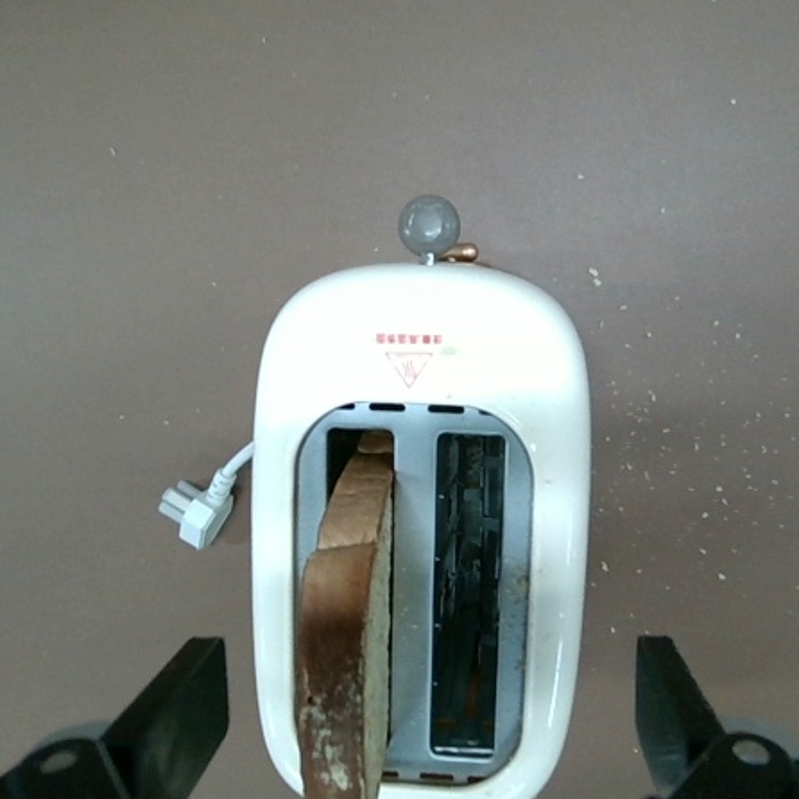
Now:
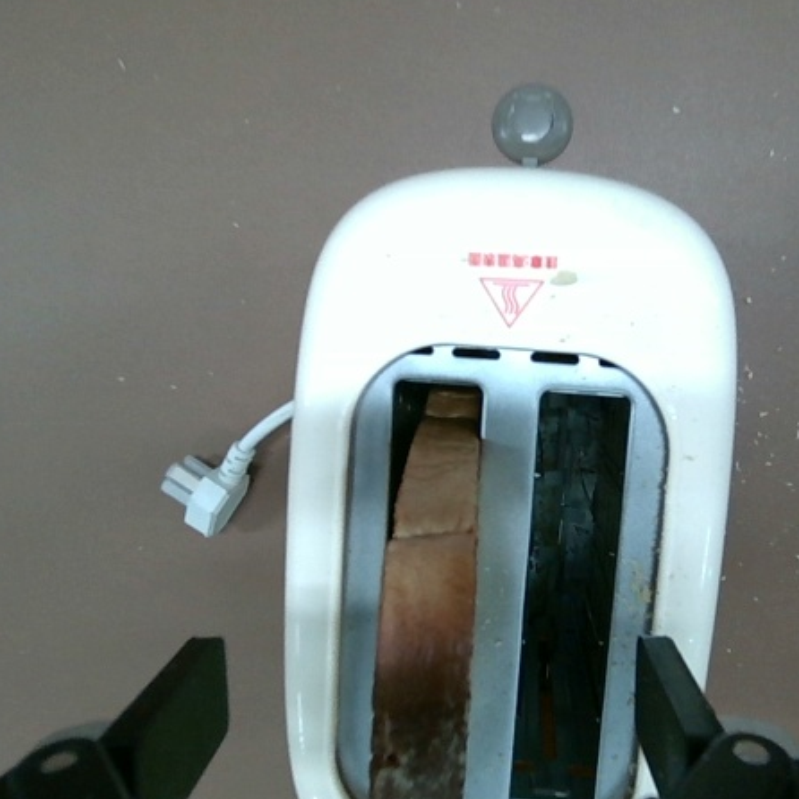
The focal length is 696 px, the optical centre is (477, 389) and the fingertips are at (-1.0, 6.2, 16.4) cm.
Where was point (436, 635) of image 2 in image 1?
[338, 616]
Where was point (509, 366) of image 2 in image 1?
[412, 416]
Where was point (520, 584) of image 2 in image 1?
[429, 581]
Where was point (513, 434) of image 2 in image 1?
[418, 466]
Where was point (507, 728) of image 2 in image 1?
[426, 690]
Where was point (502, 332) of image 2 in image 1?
[404, 391]
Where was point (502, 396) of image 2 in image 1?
[408, 438]
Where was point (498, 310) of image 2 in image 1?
[400, 375]
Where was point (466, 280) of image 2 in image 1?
[375, 354]
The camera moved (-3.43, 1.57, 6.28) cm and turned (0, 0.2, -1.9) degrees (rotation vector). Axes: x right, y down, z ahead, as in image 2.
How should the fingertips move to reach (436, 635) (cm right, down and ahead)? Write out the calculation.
In image 1: (338, 616)
Lens distortion: small
With the camera's turn undone = (338, 616) rotated by (0, -0.2, 1.9) degrees = (328, 611)
Shift in x = 328 − 436 = -108 px
Pixels from centre = 328 − 477 = -149 px
Depth = (focal length × move right − pixels from centre × move ahead) ÷ shift = (696 × (-3.43) − (-149) × 6.28) ÷ (-108) = (-2387.28 − (-935.72)) ÷ (-108) = -1451.56 ÷ (-108) = 13.4 cm
Right of the camera = (x − centre x) × depth ÷ focal length = (436 − 477) × 13.4 ÷ 696 = -0.8 cm
Down from the camera = (y − centre y) × depth ÷ focal length = (635 − 389) × 13.4 ÷ 696 = 4.7 cm
Offset = (right, down, depth) − fingertips = (-0.8, 4.7, 13.4) − (-1.0, 6.2, 16.4) = (0.2, -1.5, -3.0) cm
Between the fingers? maybe
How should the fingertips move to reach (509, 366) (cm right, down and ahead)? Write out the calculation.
In image 1: (412, 416)
Lens distortion: small
With the camera's turn undone = (412, 416) rotated by (0, -0.2, 1.9) degrees = (409, 414)
Shift in x = 409 − 509 = -100 px
Pixels from centre = 409 − 477 = -68 px
Depth = (focal length × move right − pixels from centre × move ahead) ÷ shift = (696 × (-3.43) − (-68) × 6.28) ÷ (-100) = (-2387.28 − (-427.04)) ÷ (-100) = -1960.24 ÷ (-100) = 19.6 cm
Right of the camera = (x − centre x) × depth ÷ focal length = (509 − 477) × 19.6 ÷ 696 = 0.9 cm
Down from the camera = (y − centre y) × depth ÷ focal length = (366 − 389) × 19.6 ÷ 696 = -0.6 cm
Offset = (right, down, depth) − fingertips = (0.9, -0.6, 19.6) − (-1.0, 6.2, 16.4) = (1.9, -6.8, 3.2) cm
Between the fingers? no
